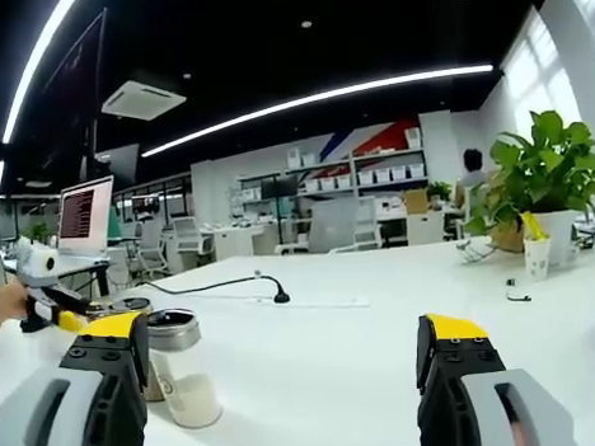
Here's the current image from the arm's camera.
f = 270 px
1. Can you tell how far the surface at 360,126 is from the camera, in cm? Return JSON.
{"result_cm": 508.1}
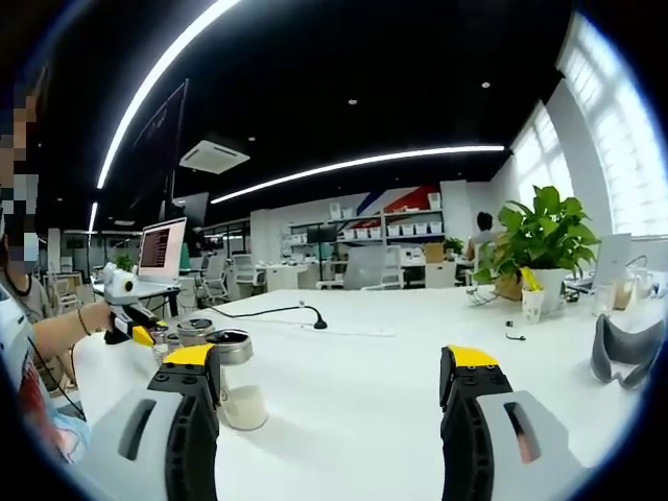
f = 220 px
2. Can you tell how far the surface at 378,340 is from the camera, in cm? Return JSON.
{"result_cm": 46.9}
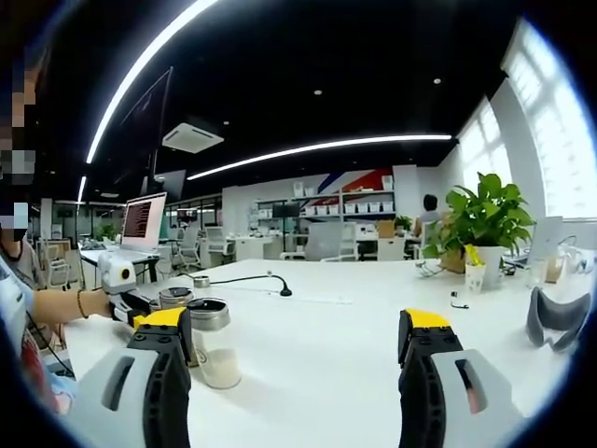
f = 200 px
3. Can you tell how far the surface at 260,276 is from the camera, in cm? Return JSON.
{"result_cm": 80.3}
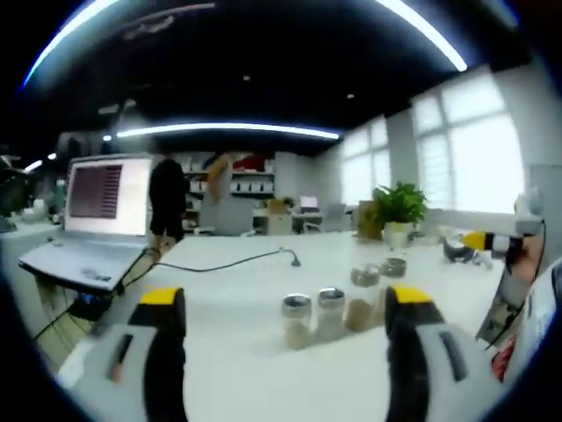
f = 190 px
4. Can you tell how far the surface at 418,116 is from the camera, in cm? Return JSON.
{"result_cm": 203.0}
